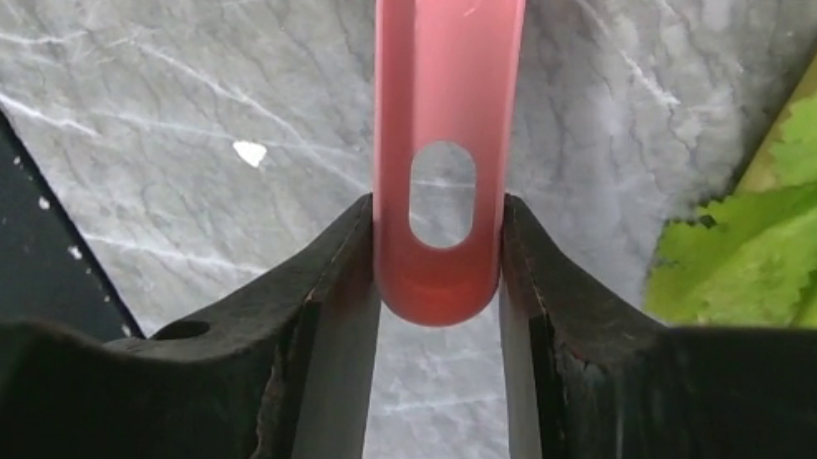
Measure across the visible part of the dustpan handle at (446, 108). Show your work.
Real span ≈ 2.5 cm
Edge pixels: (377, 108), (511, 108)
Span in the image = 511 - 377 = 134 px
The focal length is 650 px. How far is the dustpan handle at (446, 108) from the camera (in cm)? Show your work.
Distance from the camera = focal length · real span / span in the image = 650 · 2.5 / 134 = 12.1 cm
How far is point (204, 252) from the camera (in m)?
0.215
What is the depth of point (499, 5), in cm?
11.7
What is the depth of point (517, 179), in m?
0.188
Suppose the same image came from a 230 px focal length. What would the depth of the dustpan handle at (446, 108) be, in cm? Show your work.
Distance from the camera = focal length · real span / span in the image = 230 · 2.5 / 134 = 4.3 cm
